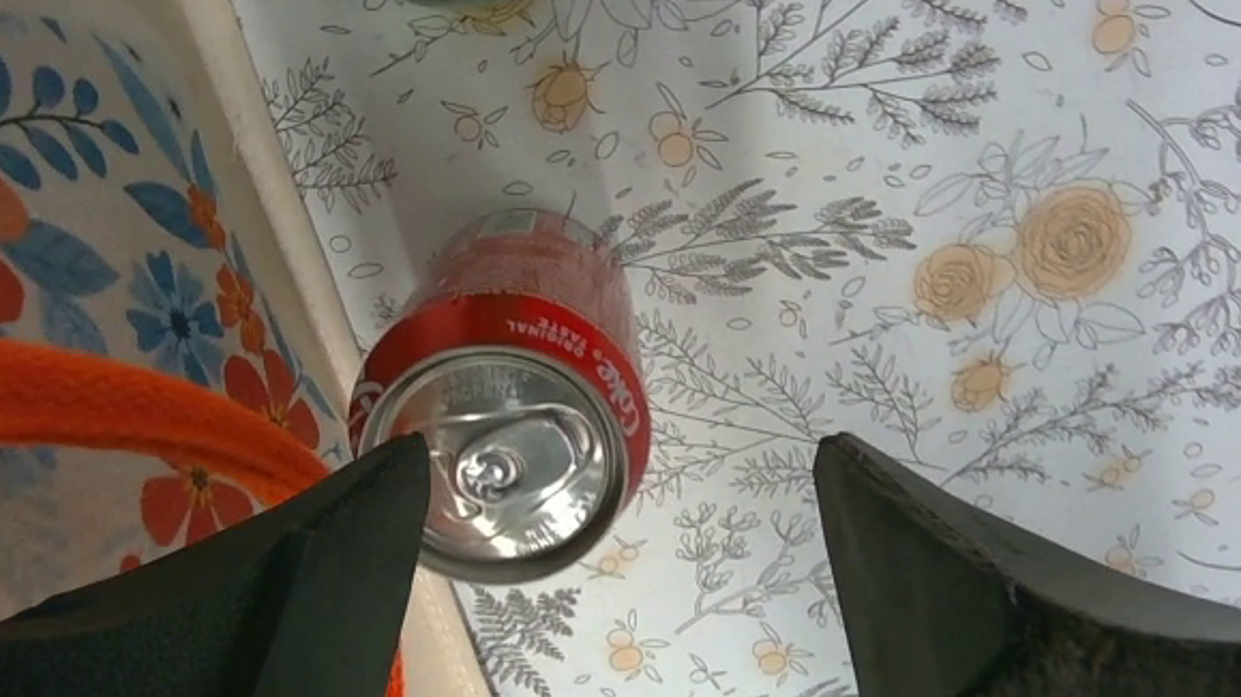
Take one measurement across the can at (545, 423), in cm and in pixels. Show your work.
Actual span ≈ 6.1 cm
Edges: (397, 321), (637, 487)
Span in pixels = √((637 - 397)² + (487 - 321)²) = 292 px
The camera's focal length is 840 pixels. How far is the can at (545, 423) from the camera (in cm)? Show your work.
Distance from the camera = focal length × actual span / span in pixels = 840 × 6.1 / 292 = 17.5 cm
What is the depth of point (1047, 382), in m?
0.30
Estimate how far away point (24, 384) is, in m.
0.10
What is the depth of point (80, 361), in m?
0.11
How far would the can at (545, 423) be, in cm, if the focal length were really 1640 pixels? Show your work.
Distance from the camera = focal length × actual span / span in pixels = 1640 × 6.1 / 292 = 34.3 cm
